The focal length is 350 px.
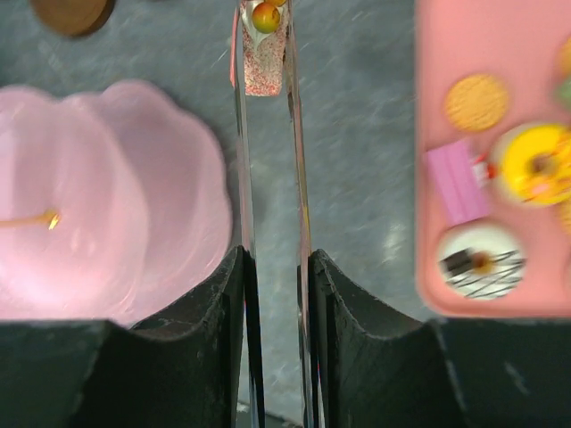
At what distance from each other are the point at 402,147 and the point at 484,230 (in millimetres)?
100

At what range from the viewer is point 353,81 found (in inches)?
12.91

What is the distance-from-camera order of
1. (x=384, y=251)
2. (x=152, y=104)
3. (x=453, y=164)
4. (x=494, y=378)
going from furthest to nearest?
(x=152, y=104) > (x=384, y=251) > (x=453, y=164) > (x=494, y=378)

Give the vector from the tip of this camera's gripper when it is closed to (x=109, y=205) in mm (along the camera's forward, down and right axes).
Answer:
(126, -25, -136)

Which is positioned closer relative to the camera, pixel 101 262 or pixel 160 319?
pixel 160 319

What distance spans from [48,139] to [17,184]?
0.176ft

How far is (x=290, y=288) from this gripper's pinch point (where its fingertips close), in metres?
0.217

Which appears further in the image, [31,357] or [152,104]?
[152,104]

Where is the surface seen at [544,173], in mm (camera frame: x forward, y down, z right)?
(271, -33, 204)

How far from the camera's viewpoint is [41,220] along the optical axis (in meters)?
0.295

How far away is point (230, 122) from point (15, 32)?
0.979 feet

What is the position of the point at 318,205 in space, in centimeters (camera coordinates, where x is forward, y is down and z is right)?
(34.5, -1.0, 3.4)

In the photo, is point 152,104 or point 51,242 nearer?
point 51,242

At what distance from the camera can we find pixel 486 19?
0.293 m

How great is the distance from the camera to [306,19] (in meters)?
0.334

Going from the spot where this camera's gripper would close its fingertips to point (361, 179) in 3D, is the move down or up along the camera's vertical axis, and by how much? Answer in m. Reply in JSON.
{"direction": "up", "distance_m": 0.051}

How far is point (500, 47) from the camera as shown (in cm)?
29.3

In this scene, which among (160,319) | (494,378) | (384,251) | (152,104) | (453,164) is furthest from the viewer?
(152,104)

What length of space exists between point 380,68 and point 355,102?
38mm

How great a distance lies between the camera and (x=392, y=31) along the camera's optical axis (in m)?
0.316

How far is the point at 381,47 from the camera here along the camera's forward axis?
0.320 metres

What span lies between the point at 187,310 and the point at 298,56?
12.29 inches

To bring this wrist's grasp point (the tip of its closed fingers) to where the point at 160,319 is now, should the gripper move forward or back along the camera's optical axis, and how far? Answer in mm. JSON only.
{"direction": "back", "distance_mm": 71}

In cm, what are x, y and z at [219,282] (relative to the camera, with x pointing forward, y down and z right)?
(10.6, 2.0, -2.0)

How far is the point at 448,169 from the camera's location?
285 mm

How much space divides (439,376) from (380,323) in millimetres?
42

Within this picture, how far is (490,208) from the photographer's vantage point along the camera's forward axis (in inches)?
12.03
